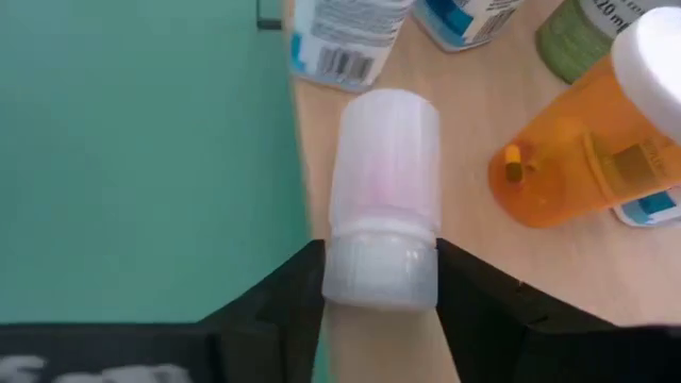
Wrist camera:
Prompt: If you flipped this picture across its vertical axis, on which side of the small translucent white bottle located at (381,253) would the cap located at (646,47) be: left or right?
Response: Left

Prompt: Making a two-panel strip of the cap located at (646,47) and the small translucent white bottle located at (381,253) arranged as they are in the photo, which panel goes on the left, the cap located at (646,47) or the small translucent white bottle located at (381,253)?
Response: The small translucent white bottle

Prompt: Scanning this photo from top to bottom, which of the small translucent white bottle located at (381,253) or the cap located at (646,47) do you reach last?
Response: The small translucent white bottle

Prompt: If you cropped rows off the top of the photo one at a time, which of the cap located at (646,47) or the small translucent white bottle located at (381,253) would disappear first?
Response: The cap

